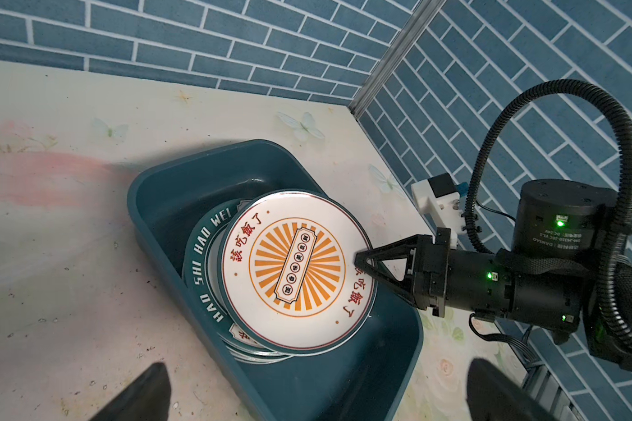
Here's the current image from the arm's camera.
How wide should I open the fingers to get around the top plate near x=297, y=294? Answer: 6.3 inches
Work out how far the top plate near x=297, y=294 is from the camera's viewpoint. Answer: 12.9 inches
